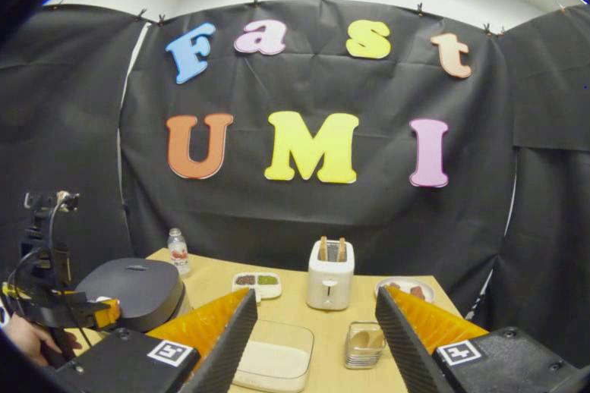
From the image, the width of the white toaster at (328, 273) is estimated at 4.7in.
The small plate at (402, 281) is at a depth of 30.1in.
